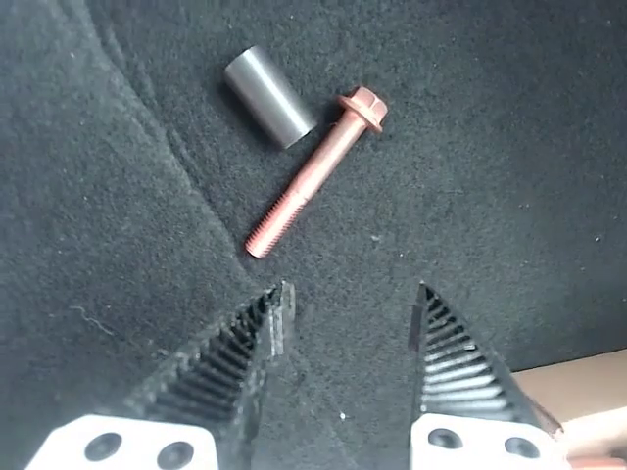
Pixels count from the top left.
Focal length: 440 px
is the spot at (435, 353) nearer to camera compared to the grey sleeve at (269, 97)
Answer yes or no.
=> yes
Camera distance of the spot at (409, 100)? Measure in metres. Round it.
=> 0.18 metres
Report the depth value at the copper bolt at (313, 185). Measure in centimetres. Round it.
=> 18 centimetres
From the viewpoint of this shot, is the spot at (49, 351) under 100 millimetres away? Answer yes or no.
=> no
